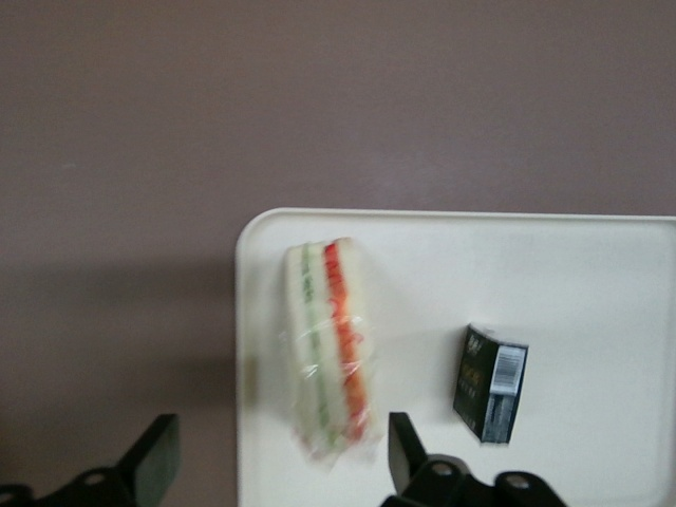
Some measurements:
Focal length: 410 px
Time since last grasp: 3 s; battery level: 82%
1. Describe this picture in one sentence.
A wrapped sandwich and a small dark box lie on a white tray on a brownish-grey surface, with black gripper fingers at the bottom edge.
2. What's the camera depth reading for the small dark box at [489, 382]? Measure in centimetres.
It's about 28.6 cm away.
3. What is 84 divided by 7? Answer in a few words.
It is 12.
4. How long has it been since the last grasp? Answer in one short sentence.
It has been 3 seconds since the last grasp.
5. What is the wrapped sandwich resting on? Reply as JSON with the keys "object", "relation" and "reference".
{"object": "wrapped sandwich", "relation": "on", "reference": "white tray"}
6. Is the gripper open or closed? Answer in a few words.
It is open.
